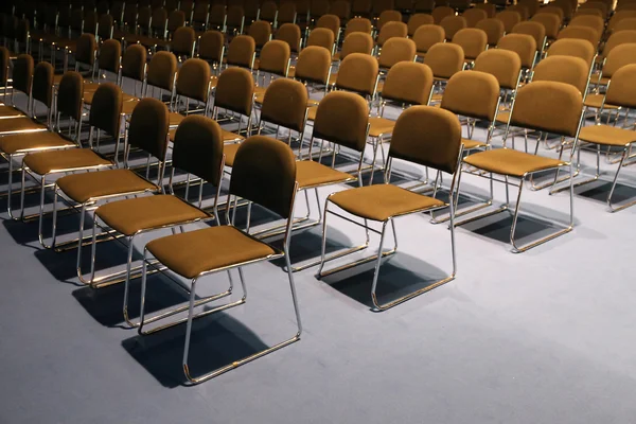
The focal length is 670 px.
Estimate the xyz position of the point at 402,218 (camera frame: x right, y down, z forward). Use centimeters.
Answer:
(63, 5, 496)

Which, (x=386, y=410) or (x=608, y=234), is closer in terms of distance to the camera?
(x=386, y=410)

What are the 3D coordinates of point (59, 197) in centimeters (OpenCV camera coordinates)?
(-195, -11, 505)

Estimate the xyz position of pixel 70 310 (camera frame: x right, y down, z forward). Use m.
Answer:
(-1.31, 0.52, 3.53)

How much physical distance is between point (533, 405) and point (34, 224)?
3.45 meters

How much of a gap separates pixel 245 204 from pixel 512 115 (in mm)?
2215

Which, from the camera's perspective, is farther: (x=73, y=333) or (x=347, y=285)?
(x=347, y=285)

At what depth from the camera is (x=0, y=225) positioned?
459 cm

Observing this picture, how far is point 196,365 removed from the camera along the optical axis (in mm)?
3098

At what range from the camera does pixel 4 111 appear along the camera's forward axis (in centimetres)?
578

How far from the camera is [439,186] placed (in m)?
5.62

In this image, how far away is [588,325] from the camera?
358 cm

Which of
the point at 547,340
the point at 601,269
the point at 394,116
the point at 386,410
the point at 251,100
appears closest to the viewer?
the point at 386,410

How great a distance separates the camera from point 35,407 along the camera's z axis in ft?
9.02

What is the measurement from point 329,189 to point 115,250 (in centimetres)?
200

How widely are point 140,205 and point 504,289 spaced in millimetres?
2142

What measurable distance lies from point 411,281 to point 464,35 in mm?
5130

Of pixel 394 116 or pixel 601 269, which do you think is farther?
pixel 394 116

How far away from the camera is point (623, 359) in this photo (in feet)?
10.8

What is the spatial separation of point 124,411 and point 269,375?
0.65m

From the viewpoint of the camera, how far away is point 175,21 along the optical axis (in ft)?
31.6

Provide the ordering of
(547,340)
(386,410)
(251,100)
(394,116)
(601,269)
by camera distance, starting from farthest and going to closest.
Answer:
(394,116), (251,100), (601,269), (547,340), (386,410)

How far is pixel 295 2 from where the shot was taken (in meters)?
11.4
